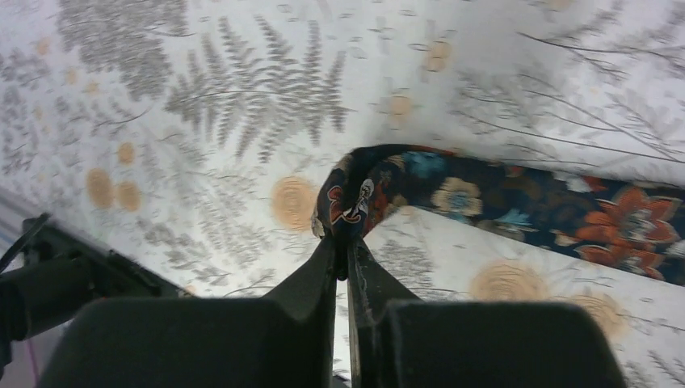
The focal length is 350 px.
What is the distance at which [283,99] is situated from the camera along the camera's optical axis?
0.237 metres

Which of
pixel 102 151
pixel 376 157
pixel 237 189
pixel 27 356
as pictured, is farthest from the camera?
pixel 27 356

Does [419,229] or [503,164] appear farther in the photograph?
[419,229]

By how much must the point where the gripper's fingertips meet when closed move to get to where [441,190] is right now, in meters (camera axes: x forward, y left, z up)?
(0.045, -0.054, 0.023)

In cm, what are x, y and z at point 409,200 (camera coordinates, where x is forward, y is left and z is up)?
(20.4, -3.7, -0.1)

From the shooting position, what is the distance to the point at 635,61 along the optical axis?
0.161 m

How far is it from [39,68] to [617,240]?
1.581 feet

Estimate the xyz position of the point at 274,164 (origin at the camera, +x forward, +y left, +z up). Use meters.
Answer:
(0.249, 0.051, 0.024)

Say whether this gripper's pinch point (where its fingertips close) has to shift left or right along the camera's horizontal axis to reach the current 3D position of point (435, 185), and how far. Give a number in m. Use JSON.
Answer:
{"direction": "right", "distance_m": 0.051}

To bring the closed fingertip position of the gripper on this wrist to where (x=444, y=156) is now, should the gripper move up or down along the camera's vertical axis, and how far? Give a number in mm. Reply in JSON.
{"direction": "up", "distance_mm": 42}

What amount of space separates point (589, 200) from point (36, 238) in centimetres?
49.7

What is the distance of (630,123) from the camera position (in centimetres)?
16.6

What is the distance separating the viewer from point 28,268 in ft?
1.006

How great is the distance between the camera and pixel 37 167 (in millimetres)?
365

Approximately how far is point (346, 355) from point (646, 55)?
0.245 meters

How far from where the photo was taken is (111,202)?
326 mm

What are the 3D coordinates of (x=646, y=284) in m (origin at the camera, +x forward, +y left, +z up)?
(0.175, -0.152, -0.044)

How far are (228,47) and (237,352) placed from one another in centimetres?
25.8

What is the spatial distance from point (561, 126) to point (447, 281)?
4.22 inches

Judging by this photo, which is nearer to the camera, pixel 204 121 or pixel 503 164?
pixel 503 164

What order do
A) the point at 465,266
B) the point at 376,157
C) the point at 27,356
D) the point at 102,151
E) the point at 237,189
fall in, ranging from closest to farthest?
the point at 376,157 < the point at 465,266 < the point at 237,189 < the point at 102,151 < the point at 27,356

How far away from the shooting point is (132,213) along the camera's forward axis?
31.7 cm

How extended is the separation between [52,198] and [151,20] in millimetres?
230

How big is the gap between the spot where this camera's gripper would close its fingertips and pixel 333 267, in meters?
0.044

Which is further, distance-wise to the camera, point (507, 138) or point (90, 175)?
point (90, 175)

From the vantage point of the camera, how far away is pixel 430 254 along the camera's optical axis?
215 mm

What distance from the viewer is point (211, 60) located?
25.4 cm
